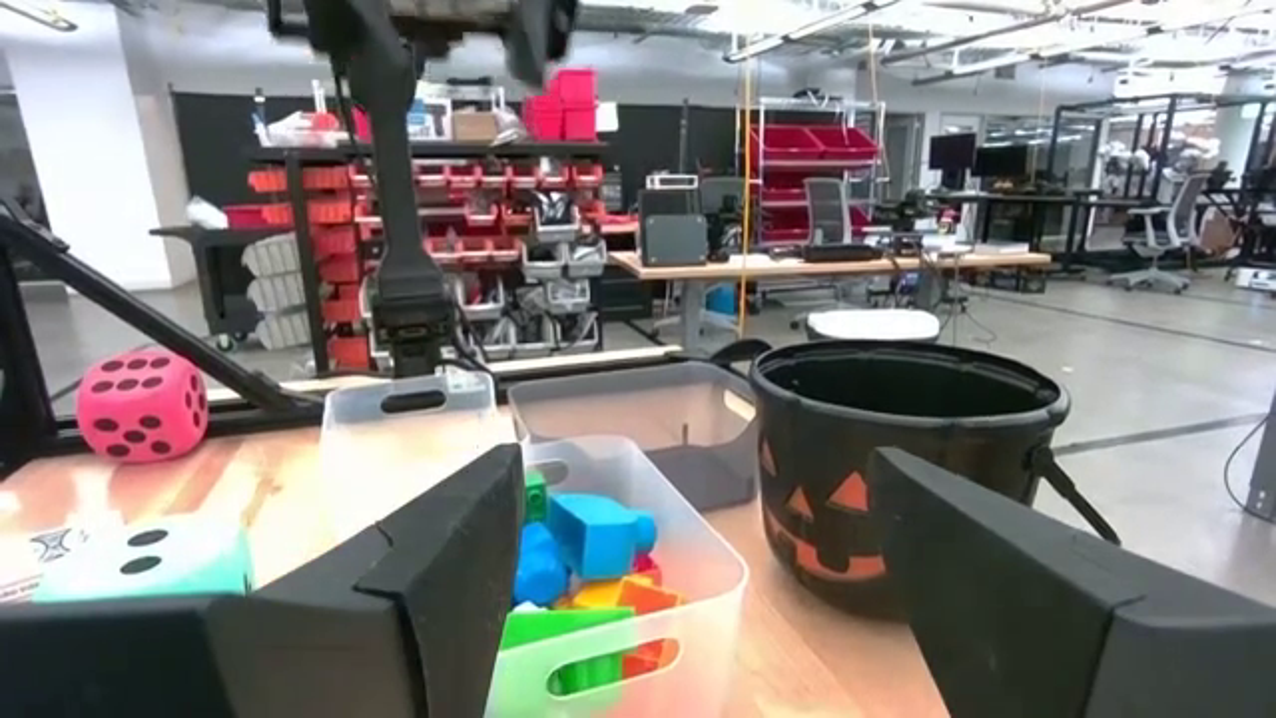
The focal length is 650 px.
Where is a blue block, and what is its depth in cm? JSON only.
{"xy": [605, 531], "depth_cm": 33.9}
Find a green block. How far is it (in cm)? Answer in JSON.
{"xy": [539, 485], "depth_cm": 37.4}
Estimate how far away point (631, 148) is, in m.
4.368
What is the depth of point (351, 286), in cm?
251.9
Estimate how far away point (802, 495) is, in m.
0.359
